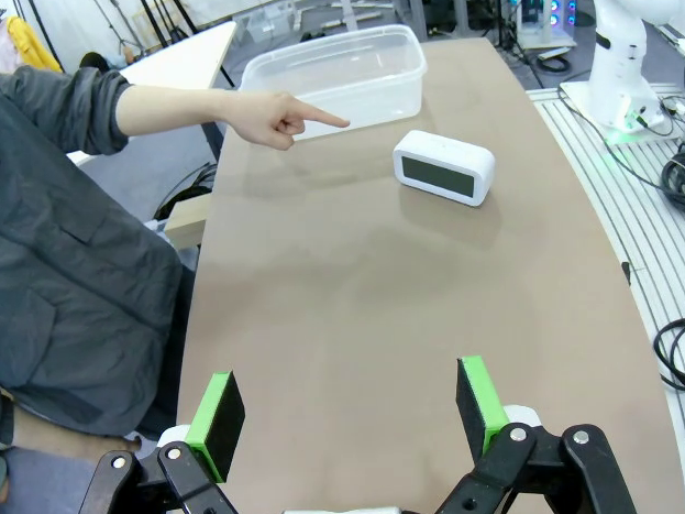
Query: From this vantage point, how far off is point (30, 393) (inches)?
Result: Estimated at 17.1 in.
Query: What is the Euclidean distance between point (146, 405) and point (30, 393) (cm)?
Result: It's about 20.6 cm.
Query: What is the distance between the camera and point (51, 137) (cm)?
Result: 46.2 cm, roughly.
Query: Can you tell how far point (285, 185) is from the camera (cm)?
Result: 64.8 cm or so.
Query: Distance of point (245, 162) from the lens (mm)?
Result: I'd estimate 709 mm.
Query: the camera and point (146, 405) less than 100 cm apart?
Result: Yes
